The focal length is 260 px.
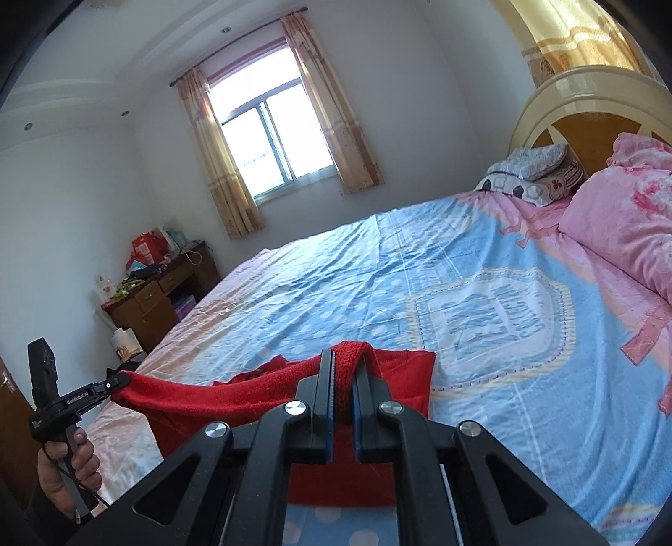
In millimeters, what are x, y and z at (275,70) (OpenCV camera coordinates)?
(-558, -1963, 1653)

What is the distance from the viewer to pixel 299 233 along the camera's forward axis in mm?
2254

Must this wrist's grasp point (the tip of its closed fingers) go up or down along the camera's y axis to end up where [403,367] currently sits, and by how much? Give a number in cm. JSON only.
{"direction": "down", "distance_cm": 7.9}

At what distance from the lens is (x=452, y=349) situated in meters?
0.379

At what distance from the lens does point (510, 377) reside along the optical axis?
281mm

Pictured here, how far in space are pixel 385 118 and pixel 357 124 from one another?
0.793 ft

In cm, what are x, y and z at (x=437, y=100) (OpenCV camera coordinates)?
(80.8, -152.5, 156.5)

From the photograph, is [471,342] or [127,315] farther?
[127,315]

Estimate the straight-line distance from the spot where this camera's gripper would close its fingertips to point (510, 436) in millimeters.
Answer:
252

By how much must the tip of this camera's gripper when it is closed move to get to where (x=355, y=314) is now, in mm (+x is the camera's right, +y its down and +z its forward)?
(36, 20, 436)

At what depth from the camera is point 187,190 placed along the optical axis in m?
2.177

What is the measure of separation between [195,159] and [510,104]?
2.653 metres

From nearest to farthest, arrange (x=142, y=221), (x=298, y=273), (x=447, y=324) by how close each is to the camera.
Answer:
1. (x=447, y=324)
2. (x=298, y=273)
3. (x=142, y=221)

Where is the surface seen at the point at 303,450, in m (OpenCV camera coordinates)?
(-0.010, 0.048, 0.066)

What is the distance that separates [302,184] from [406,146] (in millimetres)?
928

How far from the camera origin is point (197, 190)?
2.169 metres

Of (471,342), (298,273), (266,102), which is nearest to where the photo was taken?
(471,342)

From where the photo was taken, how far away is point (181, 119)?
1.851m

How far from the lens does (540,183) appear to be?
74.1 cm

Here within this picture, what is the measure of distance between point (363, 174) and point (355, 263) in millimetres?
1305

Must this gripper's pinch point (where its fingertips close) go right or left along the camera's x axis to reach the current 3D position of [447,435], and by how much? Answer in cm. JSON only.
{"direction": "right", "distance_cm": 3.4}

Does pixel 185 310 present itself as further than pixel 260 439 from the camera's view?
Yes

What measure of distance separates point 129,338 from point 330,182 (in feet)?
6.994

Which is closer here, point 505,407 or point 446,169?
point 505,407

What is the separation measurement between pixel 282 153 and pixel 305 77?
0.737 m

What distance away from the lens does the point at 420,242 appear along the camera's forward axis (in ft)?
2.626

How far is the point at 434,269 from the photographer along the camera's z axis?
0.615m
